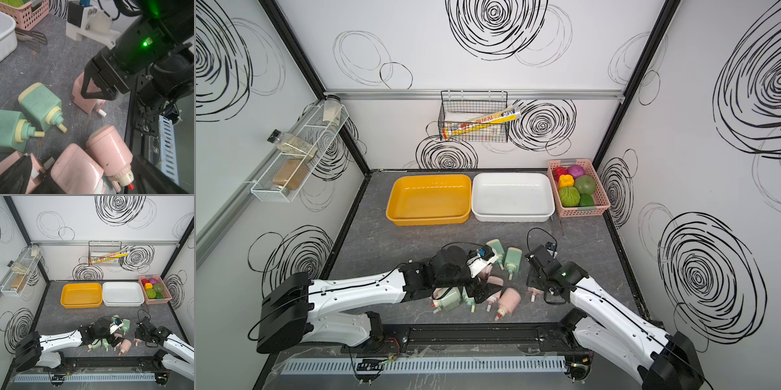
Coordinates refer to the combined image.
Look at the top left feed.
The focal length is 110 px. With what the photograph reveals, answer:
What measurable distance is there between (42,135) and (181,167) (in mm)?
327

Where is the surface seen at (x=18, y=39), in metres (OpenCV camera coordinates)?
(-0.275, -0.187, 0.340)

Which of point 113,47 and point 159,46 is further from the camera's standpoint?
point 113,47

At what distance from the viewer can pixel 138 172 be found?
0.092 meters

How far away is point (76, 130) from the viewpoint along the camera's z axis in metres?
0.253

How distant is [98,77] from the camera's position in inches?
6.47

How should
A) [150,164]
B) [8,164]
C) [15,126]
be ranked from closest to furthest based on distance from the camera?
1. [150,164]
2. [8,164]
3. [15,126]

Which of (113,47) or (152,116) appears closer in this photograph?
(113,47)

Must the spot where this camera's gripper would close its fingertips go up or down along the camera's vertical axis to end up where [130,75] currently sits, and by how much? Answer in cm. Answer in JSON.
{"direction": "up", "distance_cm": 8.2}

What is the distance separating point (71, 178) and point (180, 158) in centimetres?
28.3

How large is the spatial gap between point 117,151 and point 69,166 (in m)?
0.074

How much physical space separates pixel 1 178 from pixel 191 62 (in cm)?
31.1

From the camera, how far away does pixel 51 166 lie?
0.659 ft

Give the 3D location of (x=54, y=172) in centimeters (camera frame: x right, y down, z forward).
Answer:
(-5.8, 9.5, 13.8)

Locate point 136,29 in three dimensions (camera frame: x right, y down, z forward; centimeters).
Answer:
(4.6, -7.5, 13.9)

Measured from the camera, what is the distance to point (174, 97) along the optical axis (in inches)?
10.63

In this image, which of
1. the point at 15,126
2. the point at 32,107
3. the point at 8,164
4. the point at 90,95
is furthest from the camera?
the point at 90,95

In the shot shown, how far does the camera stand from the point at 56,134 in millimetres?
233

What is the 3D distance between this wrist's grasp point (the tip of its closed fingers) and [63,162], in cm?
7.1

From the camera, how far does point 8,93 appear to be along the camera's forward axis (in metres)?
0.243

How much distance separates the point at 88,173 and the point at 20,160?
0.340 ft

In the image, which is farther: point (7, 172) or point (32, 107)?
point (32, 107)

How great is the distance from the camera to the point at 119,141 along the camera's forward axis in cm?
18.0

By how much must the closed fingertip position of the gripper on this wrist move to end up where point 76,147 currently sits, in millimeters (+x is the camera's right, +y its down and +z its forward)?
(-17, 22, 70)

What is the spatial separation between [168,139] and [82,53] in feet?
1.174

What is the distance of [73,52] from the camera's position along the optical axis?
38.7 centimetres

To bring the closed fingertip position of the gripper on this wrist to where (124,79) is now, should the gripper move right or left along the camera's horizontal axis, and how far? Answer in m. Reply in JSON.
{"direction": "right", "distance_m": 0.051}
